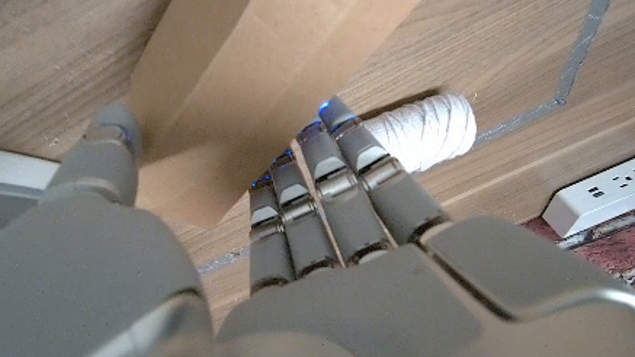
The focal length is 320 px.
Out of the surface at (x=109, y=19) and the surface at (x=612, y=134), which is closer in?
Closer: the surface at (x=109, y=19)
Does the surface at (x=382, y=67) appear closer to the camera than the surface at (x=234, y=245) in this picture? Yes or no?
Yes.
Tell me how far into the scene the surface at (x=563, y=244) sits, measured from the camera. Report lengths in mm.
I'd estimate 574 millimeters.
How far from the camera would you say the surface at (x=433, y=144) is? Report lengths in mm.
Close to 271 millimeters.
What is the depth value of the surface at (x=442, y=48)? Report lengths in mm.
273 millimeters.
